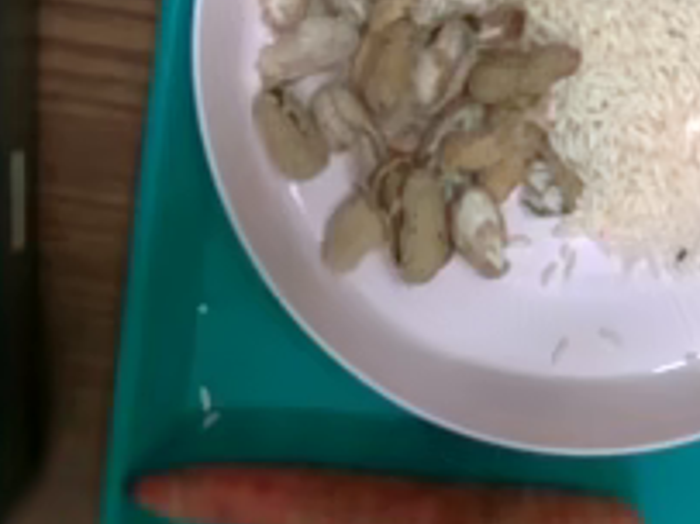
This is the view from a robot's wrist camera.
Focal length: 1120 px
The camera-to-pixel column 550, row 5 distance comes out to 10.5 inches.
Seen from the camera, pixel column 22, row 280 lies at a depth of 11.7 inches.
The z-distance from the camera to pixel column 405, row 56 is 10.7 inches.
